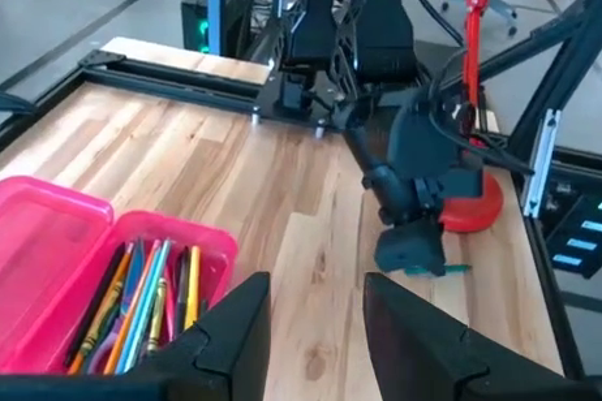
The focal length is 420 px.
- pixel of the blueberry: Not in this picture.
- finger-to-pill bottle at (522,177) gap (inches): No pill bottle in view.
